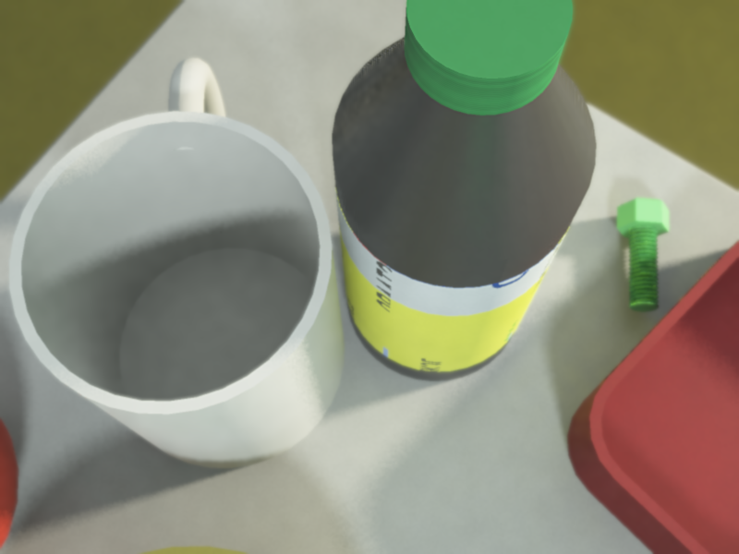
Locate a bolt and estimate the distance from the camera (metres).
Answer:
(643, 248), 0.319 metres

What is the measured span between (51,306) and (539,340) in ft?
0.532

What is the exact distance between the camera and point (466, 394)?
0.314 m

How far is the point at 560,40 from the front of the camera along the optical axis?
6.43 inches

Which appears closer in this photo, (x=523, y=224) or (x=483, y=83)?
(x=483, y=83)

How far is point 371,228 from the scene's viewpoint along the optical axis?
0.681 ft

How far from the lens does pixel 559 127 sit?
19.2 centimetres

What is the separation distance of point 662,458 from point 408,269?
0.454ft

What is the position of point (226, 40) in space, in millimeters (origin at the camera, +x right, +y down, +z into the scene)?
(-56, -93, 361)

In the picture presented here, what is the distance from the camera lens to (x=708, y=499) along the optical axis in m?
0.299

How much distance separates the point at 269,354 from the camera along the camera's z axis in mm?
315

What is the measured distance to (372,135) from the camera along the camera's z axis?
19.7cm

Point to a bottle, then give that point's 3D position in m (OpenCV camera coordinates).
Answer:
(457, 180), at (0.018, -0.020, 0.189)

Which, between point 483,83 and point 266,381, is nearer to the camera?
point 483,83

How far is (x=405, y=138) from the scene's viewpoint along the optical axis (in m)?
0.189

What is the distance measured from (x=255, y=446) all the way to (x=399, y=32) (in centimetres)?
17.5

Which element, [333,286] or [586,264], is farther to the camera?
[586,264]

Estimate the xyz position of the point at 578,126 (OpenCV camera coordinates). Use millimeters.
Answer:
(46, -33, 201)

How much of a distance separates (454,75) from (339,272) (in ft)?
0.563
